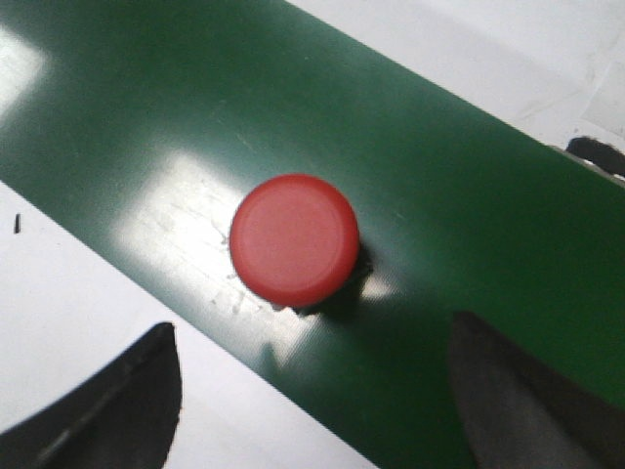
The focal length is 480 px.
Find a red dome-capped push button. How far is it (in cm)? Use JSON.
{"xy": [294, 230], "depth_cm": 12.8}
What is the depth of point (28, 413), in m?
0.283
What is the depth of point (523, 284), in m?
0.197
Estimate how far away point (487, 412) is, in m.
0.094
